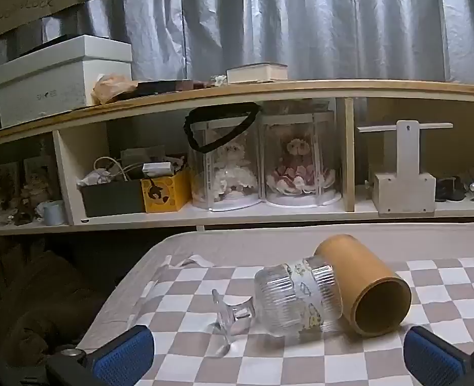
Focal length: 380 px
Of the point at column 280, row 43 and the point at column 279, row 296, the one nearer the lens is the point at column 279, row 296.
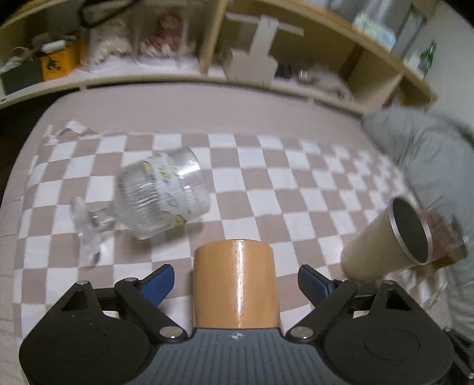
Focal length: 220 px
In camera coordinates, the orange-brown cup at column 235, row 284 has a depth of 6 inches.
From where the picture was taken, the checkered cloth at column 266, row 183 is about 12 inches away.
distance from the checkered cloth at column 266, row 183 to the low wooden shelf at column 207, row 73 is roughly 16 inches
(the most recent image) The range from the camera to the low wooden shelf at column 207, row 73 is 20 inches.
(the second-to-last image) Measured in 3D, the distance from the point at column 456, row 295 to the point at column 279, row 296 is 9 inches.
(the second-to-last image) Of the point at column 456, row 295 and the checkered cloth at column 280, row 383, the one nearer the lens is the checkered cloth at column 280, row 383.
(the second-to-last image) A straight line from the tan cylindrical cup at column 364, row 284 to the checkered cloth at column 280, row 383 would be 5 inches long.
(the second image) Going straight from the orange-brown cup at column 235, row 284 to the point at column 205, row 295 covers 1 inch.
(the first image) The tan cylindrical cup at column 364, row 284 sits 13 inches from the camera.
